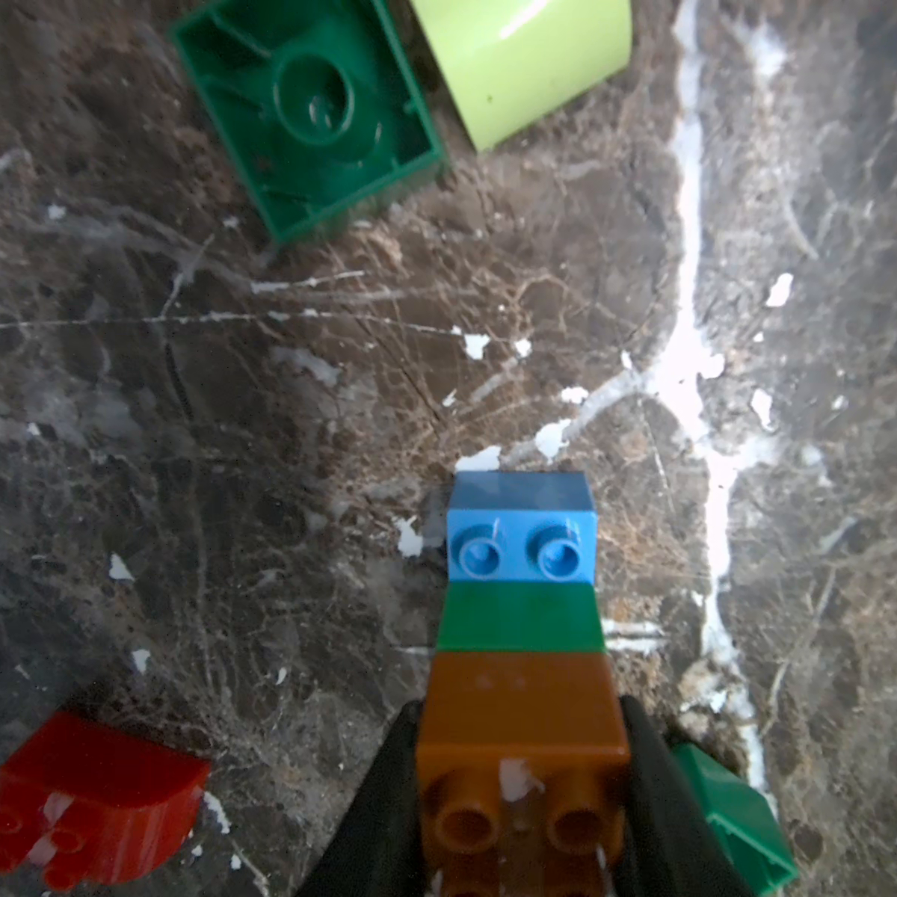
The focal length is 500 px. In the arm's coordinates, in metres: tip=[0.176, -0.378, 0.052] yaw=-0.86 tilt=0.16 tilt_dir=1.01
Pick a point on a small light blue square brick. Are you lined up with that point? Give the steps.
Small light blue square brick: pixel (519, 518)
Spot straight below the gripper: (510, 719)
Error right in the image ≈ 0.001 m
Error up in the image ≈ 0.031 m
Image right, in the arm's axes = (cos(yaw), sin(yaw)) = (cos(-0.86), sin(-0.86)) = (0.652, -0.758)
Image up, in the arm's axes = (-sin(yaw), cos(yaw)) = (0.758, 0.652)
Move = error right · image right + error up · image up = 0.001 · (0.652, -0.758) + 0.031 · (0.758, 0.652) = (0.024, 0.019) m
New position = tip + move = (0.176, -0.378) + (0.024, 0.019) = (0.200, -0.359) m
Length of the move = √(0.024² + 0.019²) = 0.031 m
Lined up (within 0.02 m)? 0.031 ≥ 0.02, so no
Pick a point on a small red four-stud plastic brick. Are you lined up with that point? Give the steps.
Small red four-stud plastic brick: pixel (96, 795)
Spot straight below the gripper: (510, 719)
Error right in the image ≈ -0.115 m
Error up in the image ≈ -0.052 m
Image right, in the arm's axes = (cos(yaw), sin(yaw)) = (cos(-0.86), sin(-0.86)) = (0.652, -0.758)
Image up, in the arm's axes = (-sin(yaw), cos(yaw)) = (0.758, 0.652)
Move = error right · image right + error up · image up = -0.115 · (0.652, -0.758) + (-0.052) · (0.758, 0.652) = (-0.114, 0.053) m
New position = tip + move = (0.176, -0.378) + (-0.114, 0.053) = (0.062, -0.325) m
Length of the move = √((-0.114)² + 0.053²) = 0.126 m
Lined up (within 0.02 m)? 0.126 ≥ 0.02, so no
